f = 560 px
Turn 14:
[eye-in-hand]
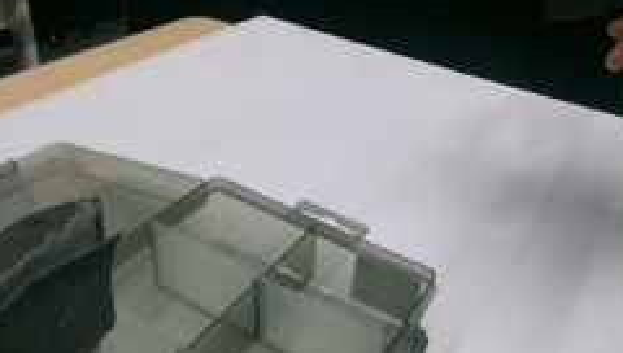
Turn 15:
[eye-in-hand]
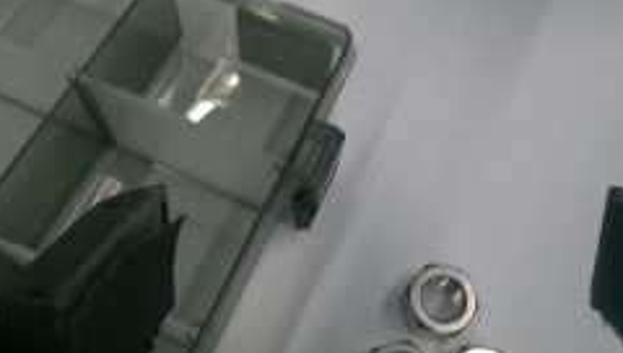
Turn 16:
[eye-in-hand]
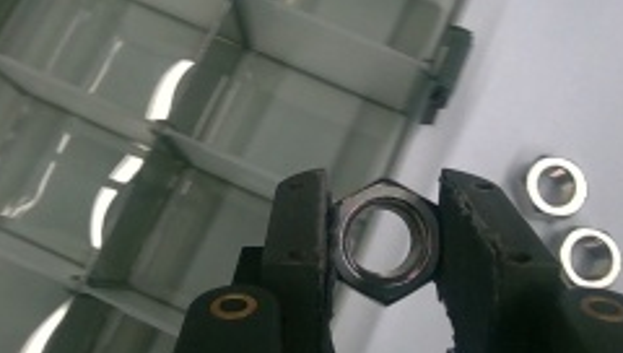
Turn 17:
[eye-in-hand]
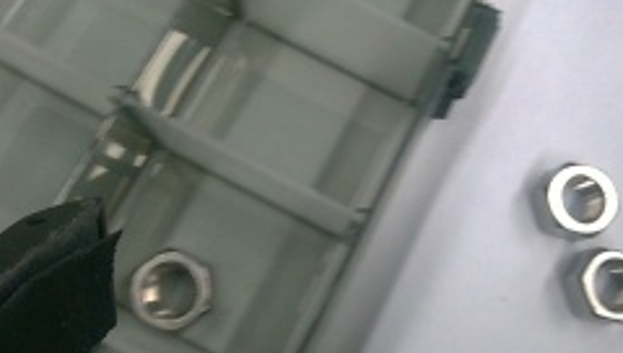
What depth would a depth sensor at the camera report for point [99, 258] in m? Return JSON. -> {"answer_m": 0.082}
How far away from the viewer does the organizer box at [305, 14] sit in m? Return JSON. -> {"answer_m": 0.156}
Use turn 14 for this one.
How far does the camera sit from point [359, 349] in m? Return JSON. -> {"answer_m": 0.228}
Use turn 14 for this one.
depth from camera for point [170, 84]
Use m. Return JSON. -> {"answer_m": 0.486}
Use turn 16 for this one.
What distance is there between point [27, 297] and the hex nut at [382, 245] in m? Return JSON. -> {"answer_m": 0.119}
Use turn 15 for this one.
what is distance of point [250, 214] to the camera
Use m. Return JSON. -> {"answer_m": 0.184}
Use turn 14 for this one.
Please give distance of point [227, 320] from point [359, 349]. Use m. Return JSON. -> {"answer_m": 0.055}
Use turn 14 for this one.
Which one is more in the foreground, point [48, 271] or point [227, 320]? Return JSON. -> {"answer": "point [48, 271]"}
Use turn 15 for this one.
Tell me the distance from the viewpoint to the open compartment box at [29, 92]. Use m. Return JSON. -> {"answer_m": 0.184}
